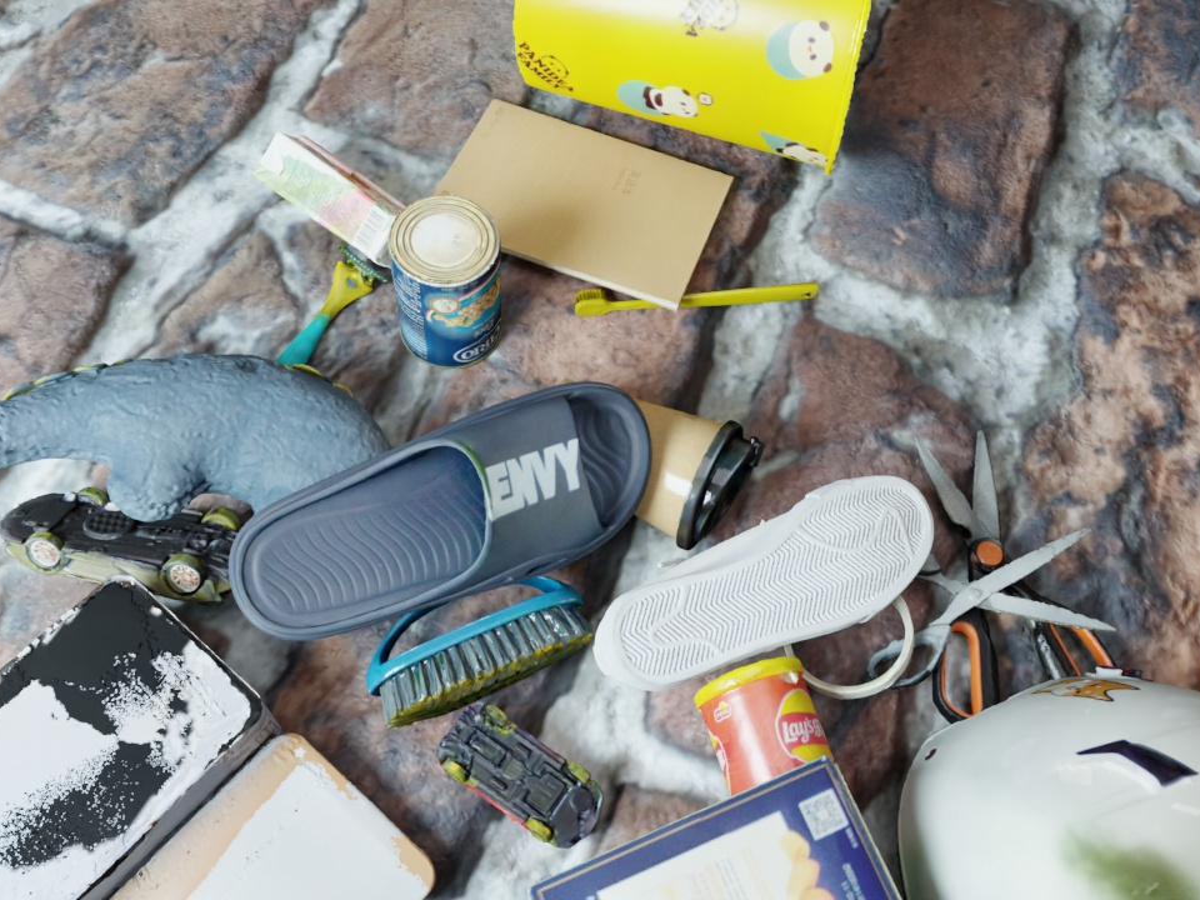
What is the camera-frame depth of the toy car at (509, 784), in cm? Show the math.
Edges: (452, 726), (594, 827)
Real size across the line of sight ≈ 10.7 cm
Size in the image = √((594 - 452)² + (827 - 726)²) = 174 px
Focal length ≈ 1150 px
Distance = focal length · real size / size in the image = 1150 · 10.7 / 174 = 70.7 cm
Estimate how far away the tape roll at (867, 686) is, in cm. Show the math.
Edges: (803, 679), (915, 631)
Real size across the line of sight ≈ 8.0 cm
Size in the image = √((915 - 803)² + (679 - 631)²) = 122 px
Distance = focal length · real size / size in the image = 1150 · 8.0 / 122 = 75.4 cm
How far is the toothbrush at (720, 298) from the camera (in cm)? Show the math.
Edges: (573, 302), (815, 296)
Real size across the line of sight ≈ 18.6 cm
Size in the image = √((815 - 573)² + (302 - 296)²) = 242 px
Distance = focal length · real size / size in the image = 1150 · 18.6 / 242 = 88.4 cm
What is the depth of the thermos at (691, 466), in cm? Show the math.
Edges: (686, 413), (686, 550)
Real size across the line of sight ≈ 9.3 cm
Size in the image = 550 - 413 = 137 px
Distance = focal length · real size / size in the image = 1150 · 9.3 / 137 = 78.1 cm
